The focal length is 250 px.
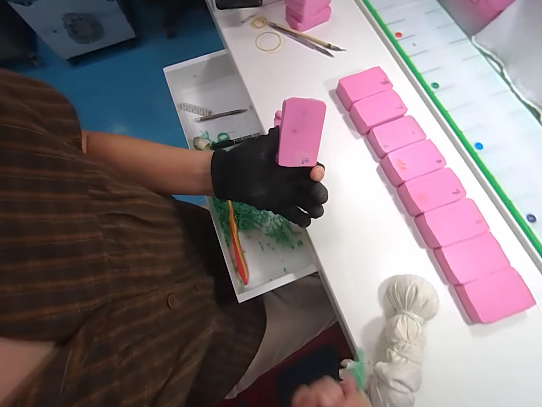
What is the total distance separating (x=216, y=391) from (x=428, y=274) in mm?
345

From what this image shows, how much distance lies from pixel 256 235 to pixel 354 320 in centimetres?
21.1

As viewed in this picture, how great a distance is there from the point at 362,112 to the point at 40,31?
5.377ft

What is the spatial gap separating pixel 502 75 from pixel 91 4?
5.222 feet

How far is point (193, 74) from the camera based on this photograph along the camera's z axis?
1.651ft

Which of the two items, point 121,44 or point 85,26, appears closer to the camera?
point 85,26

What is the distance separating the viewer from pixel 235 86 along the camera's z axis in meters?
0.524

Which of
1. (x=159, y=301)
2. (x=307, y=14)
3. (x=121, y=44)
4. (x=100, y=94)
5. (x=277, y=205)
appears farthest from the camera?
(x=100, y=94)

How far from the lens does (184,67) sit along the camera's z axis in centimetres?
48.6

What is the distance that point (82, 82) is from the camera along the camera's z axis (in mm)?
1468

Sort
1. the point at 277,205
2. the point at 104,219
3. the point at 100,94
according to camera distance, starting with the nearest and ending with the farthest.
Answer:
the point at 104,219 < the point at 277,205 < the point at 100,94

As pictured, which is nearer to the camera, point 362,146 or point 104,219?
point 104,219

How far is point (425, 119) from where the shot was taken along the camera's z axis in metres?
0.368

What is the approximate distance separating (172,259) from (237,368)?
0.253 metres

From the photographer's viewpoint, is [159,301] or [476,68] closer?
[159,301]

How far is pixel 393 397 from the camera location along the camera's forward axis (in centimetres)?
23.4

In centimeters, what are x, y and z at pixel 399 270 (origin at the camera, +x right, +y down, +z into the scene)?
(16.5, 8.5, 31.7)

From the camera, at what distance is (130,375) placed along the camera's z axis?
18.5 cm

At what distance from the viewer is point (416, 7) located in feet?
1.467

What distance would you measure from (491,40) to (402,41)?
0.131 metres

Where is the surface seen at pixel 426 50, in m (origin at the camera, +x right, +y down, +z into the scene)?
(0.259, -0.255, 0.414)

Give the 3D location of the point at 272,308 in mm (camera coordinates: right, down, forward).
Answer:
(4, 199, 471)

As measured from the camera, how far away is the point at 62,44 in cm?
126.5
